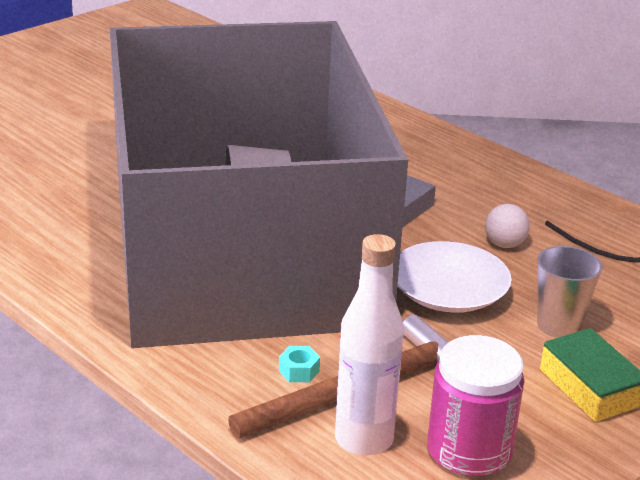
Query: The cup at (565, 294) is further than the bottle at (370, 355) by how much? A rough figure will do. Say it as you would aloud.
Result: Twenty-one centimetres.
Query: How far is the sponge at (592, 374) located from the point at (334, 211)? A rough figure will do. Say it as you would aloud.
Result: Thirty-two centimetres.
Query: How far into the scene is the point at (31, 202), counting from the camera? A rough figure will do. Say it as you would aloud.
Result: One hundred fifty-nine centimetres.
Query: The point at (340, 20) vs the jar at (475, 405): how much deeper into the scene is the first? A rough figure will do. Say it as you would aloud.
Result: Two hundred sixty-four centimetres.
Query: Now determine: the point at (3, 321) or the sponge at (592, 374), which is farther from the camera?
Result: The point at (3, 321).
Query: Given the point at (554, 311) and the point at (478, 471), return the one closer to the camera.
Result: The point at (478, 471).
